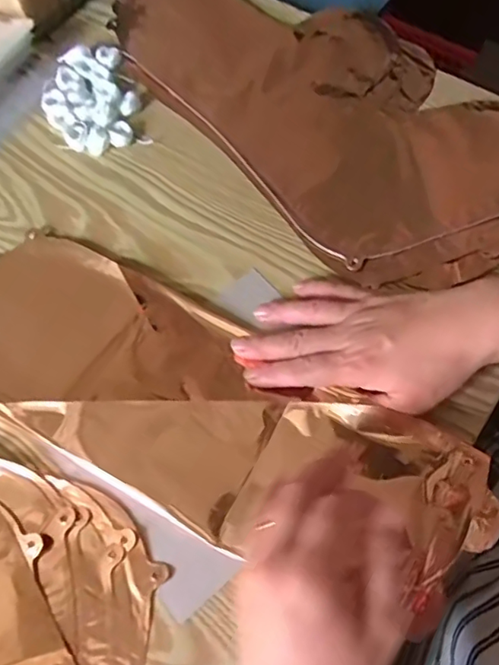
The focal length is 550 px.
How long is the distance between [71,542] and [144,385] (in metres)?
0.111

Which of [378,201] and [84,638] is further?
[378,201]

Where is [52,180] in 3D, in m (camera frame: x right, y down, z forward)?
(-0.159, -0.123, 0.507)

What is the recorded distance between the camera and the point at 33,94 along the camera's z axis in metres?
0.559

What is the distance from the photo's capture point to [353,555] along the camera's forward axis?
0.246 metres

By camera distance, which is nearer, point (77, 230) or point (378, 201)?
point (378, 201)

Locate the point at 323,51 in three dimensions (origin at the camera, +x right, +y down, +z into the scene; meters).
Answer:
(0.073, -0.258, 0.537)

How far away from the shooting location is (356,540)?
0.822ft

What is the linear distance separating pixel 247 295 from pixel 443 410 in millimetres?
168

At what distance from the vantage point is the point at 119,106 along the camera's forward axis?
1.724 feet

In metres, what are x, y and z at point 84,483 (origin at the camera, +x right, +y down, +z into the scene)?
(-0.105, 0.101, 0.377)

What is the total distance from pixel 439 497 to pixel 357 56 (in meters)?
0.414

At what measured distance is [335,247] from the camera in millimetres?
434

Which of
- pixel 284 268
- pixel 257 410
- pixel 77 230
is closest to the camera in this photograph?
pixel 257 410

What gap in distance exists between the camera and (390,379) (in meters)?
0.340

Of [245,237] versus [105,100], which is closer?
[245,237]

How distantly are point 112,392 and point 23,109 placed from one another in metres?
0.297

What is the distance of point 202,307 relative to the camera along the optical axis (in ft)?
1.385

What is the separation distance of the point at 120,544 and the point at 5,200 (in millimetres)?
304

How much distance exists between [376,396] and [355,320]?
5.3 centimetres

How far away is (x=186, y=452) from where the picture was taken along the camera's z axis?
36.7 cm

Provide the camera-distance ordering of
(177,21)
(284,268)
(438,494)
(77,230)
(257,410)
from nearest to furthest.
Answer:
1. (438,494)
2. (257,410)
3. (284,268)
4. (77,230)
5. (177,21)

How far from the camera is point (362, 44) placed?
1.770ft
